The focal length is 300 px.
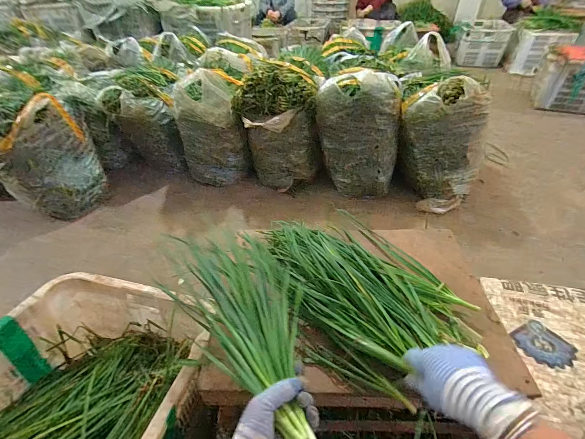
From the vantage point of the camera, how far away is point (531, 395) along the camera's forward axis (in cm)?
49.5

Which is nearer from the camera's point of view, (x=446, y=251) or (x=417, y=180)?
(x=446, y=251)

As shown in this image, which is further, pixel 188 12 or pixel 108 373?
pixel 188 12

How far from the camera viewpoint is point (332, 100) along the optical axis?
139.6 centimetres

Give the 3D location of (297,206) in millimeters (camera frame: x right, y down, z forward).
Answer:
(28, -77, 1700)

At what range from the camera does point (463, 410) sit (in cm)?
33.6

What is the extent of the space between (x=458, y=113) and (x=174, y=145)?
1.514 m

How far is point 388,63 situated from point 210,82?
1.237m

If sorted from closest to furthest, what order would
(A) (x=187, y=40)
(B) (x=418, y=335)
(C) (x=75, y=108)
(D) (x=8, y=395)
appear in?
(B) (x=418, y=335)
(D) (x=8, y=395)
(C) (x=75, y=108)
(A) (x=187, y=40)

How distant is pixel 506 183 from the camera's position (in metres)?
1.657

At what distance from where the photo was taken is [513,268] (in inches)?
51.49

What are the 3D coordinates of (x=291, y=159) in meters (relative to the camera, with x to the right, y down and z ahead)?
(-0.005, -0.319, 1.579)

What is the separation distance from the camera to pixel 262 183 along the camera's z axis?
1.648 m

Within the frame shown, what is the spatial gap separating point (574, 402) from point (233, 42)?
2470 mm

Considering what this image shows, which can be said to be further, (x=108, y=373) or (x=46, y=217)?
(x=46, y=217)

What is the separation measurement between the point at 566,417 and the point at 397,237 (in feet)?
1.524

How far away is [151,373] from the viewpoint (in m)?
0.687

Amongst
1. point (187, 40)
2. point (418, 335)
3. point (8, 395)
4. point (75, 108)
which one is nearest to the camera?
point (418, 335)

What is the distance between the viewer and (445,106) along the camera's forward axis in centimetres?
130.0

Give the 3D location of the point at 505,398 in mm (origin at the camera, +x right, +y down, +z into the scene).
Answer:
(234, 197, 326)

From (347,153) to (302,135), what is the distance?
0.251 m

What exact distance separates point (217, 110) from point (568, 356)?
60.30 inches

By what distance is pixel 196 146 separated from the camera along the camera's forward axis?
161.2 centimetres
